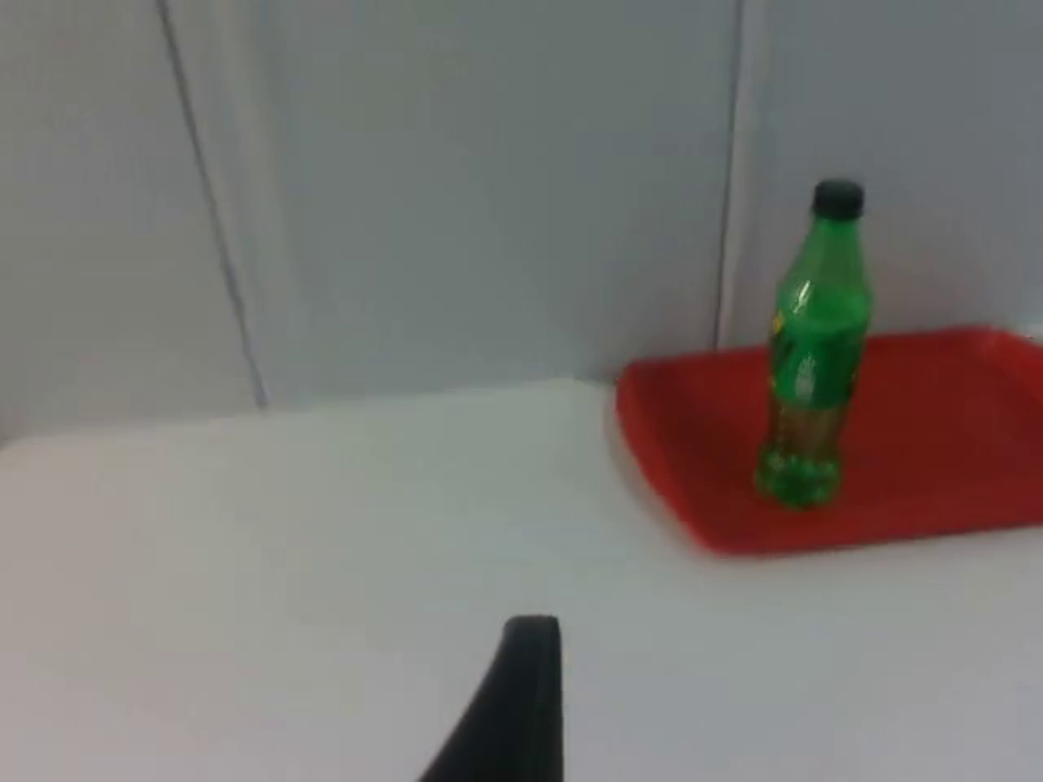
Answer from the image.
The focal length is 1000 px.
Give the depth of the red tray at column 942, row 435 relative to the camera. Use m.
0.796 m
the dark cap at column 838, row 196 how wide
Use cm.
2.8 cm
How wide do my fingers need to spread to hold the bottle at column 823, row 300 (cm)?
5.7 cm
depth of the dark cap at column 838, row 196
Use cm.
60.5 cm
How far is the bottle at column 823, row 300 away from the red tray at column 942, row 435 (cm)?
23.6 cm
